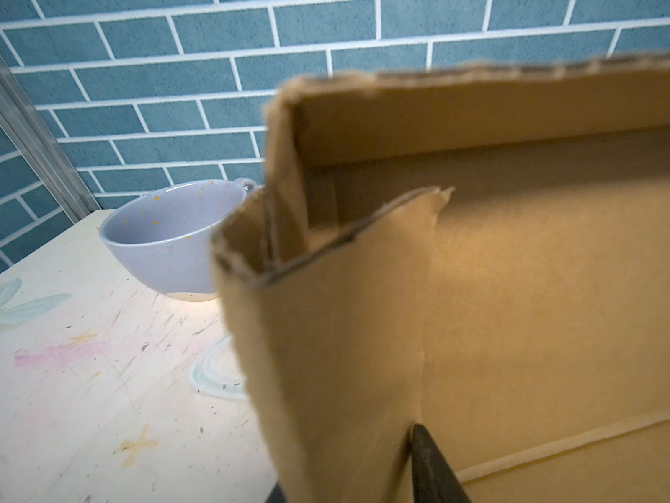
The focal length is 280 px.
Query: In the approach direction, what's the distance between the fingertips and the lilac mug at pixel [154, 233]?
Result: The approach depth from the fingertips to the lilac mug is about 21 cm.
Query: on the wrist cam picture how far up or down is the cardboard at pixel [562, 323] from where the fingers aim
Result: In the eye-in-hand camera, the up/down gap between the gripper's aim and the cardboard at pixel [562, 323] is 2 cm up.
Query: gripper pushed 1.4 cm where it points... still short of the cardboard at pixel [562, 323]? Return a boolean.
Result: true
